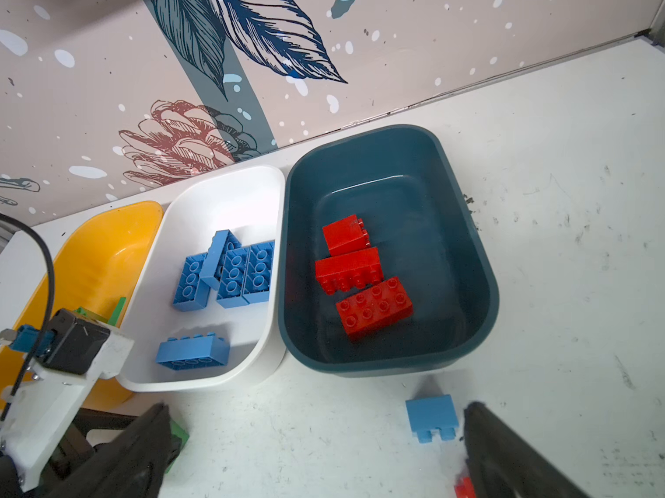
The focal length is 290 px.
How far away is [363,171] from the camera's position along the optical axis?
1.205ft

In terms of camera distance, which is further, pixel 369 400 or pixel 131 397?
pixel 131 397

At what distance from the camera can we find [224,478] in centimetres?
24.5

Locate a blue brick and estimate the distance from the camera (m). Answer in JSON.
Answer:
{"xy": [431, 417], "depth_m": 0.206}

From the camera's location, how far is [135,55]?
409 millimetres

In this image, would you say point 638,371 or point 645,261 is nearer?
point 638,371

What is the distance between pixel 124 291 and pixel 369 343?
1.142ft

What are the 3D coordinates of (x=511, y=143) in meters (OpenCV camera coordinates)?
(0.211, -0.118, 0.361)

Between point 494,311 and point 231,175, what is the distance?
31.8 centimetres

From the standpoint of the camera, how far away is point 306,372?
276 mm

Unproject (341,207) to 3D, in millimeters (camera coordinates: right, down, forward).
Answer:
(10, -49, 371)

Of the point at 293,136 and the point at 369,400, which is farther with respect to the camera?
the point at 293,136

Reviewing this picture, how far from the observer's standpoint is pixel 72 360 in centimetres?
18.2

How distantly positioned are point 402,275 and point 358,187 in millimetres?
130

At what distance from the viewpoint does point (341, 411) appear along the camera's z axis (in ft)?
0.824

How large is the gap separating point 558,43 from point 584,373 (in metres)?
0.440

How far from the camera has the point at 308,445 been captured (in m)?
0.243

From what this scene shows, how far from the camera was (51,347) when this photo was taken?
0.179m
